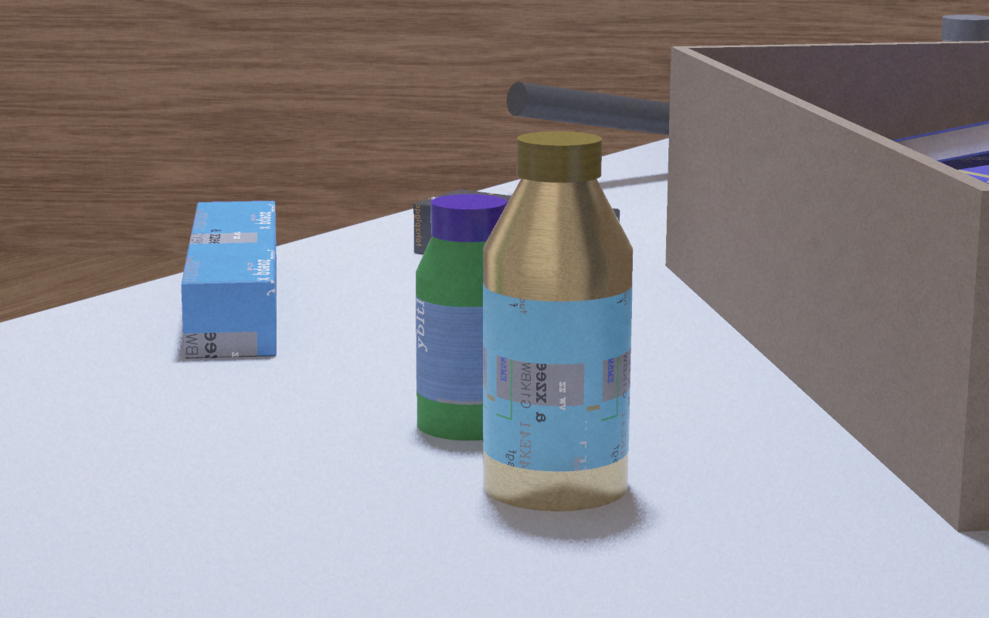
Relative to the camera, the box @ 231,281 sits at a depth of 84 cm.
The estimated depth of the point at 504,324 from the camera is 66 cm.
The camera depth at the bottle @ 557,334 is 65 cm.
The camera depth at the point at 336,207 is 460 cm.
Depth comparison of the point at 250,334 and the point at 456,541: the farther is the point at 250,334.
Measured from the camera, the point at 443,417 is 74 cm away.
The point at 443,417 and the box @ 231,281 are 15 cm apart.
